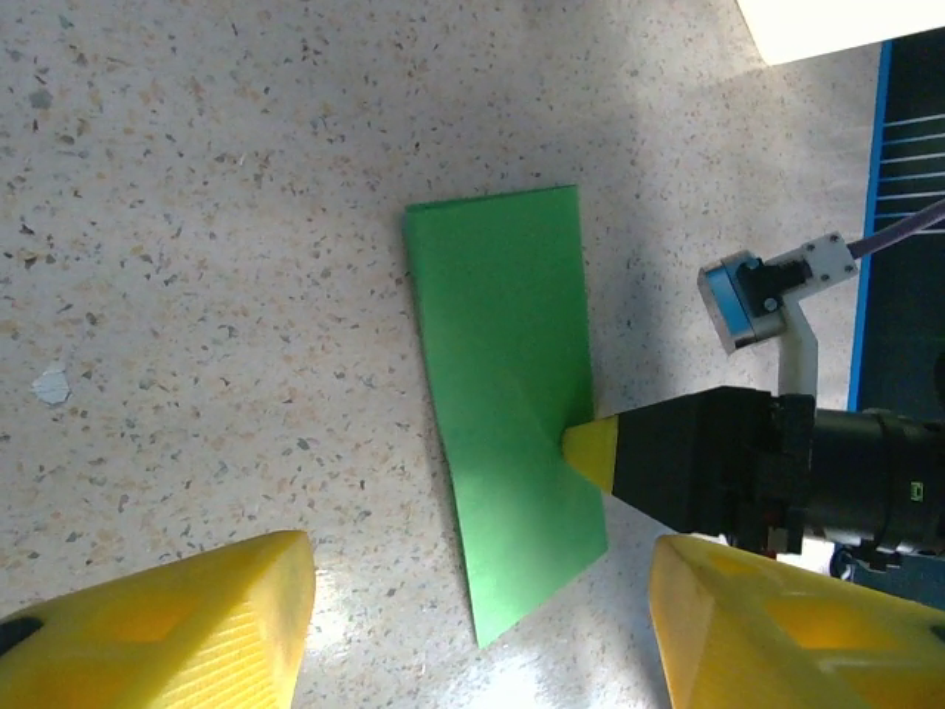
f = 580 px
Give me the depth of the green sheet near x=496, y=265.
approx. 24.3 centimeters
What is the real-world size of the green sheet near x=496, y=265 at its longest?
approx. 19.7 centimeters
